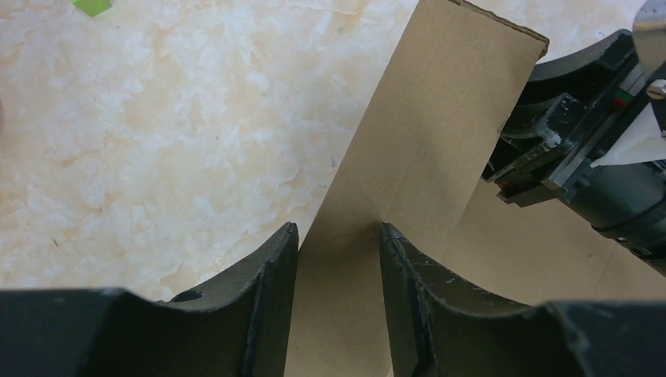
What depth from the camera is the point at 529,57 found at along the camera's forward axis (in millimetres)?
150

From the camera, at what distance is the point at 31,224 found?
13.34 inches

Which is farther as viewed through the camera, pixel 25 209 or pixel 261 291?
pixel 25 209

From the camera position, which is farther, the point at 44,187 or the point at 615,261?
the point at 44,187

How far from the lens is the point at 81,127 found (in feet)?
1.128

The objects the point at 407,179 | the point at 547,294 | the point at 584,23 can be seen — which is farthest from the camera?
the point at 584,23

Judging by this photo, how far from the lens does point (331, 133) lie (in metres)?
0.334

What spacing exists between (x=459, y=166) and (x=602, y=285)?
0.268 meters

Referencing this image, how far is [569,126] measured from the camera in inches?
5.76

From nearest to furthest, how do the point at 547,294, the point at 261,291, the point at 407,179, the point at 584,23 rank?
the point at 261,291
the point at 407,179
the point at 547,294
the point at 584,23

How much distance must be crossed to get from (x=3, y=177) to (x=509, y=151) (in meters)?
0.466

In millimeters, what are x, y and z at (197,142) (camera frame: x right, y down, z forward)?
(-141, -46, 338)

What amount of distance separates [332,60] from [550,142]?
0.240 meters

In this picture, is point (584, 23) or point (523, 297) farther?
point (584, 23)

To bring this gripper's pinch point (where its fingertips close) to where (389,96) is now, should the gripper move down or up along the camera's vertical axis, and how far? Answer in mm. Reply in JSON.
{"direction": "up", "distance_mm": 61}

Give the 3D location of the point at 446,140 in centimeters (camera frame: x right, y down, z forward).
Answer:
(4.9, -2.2, 15.3)

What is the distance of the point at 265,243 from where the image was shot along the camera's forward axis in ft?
0.387

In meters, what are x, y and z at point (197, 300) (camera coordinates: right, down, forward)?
(-0.028, 0.023, 0.068)

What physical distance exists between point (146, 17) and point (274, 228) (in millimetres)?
257

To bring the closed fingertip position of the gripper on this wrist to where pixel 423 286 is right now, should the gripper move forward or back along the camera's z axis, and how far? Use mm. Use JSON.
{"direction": "back", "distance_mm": 68}

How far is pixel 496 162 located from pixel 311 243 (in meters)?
0.137

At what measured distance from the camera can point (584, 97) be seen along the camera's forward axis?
0.169m

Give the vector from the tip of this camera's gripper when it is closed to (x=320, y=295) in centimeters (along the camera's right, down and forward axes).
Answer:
(-0.8, 2.9, 0.5)

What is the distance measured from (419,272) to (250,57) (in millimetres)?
316

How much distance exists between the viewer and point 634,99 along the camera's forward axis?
0.471 ft

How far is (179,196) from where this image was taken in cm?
33.5

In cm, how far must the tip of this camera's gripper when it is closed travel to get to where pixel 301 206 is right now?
18.4
